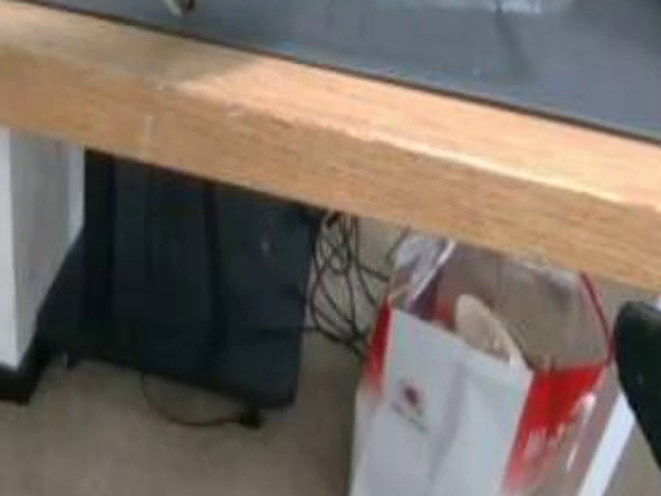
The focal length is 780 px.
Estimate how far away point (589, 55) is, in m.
0.310
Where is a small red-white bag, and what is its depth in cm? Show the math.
Pixel: (490, 348)
Opposite edges: (362, 377), (570, 447)
Apparent span = sqrt((570 - 362)^2 + (447 - 377)^2) = 219 px
Physical span ≈ 30.0 cm
Depth = focal length * physical span / apparent span = 780 * 30.0 / 219 = 106.8 cm
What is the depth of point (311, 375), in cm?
144.0
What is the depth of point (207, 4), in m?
0.293
